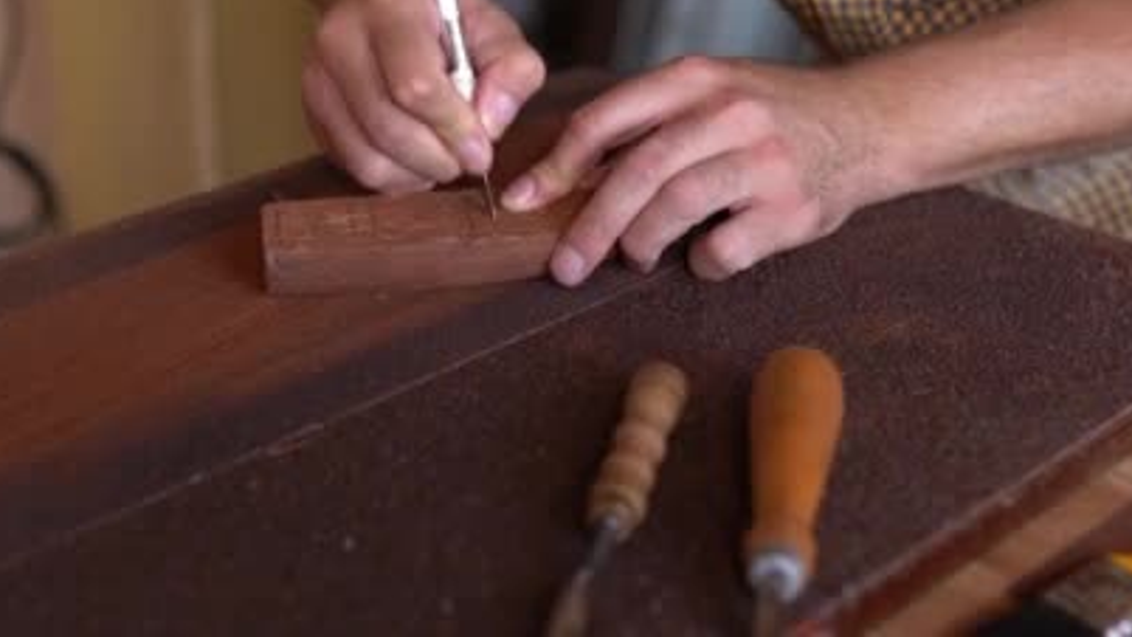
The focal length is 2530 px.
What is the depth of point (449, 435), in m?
0.916
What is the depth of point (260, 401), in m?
0.938
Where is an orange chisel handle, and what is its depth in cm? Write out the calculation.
Position in the image: (789, 460)
Endpoints: (784, 598), (803, 350)
Span in the image = √((803 - 784)² + (598 - 350)²) = 249 px
Real span ≈ 8.7 cm
Distance from the camera = focal length · real span / span in the image = 2530 · 8.7 / 249 = 88.4 cm
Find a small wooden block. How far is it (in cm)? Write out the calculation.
Position in the image: (406, 240)
Endpoints: (266, 249), (561, 235)
Span in the image = √((561 - 266)² + (249 - 235)²) = 295 px
Real span ≈ 11.8 cm
Distance from the camera = focal length · real span / span in the image = 2530 · 11.8 / 295 = 101.2 cm
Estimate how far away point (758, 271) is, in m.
1.028
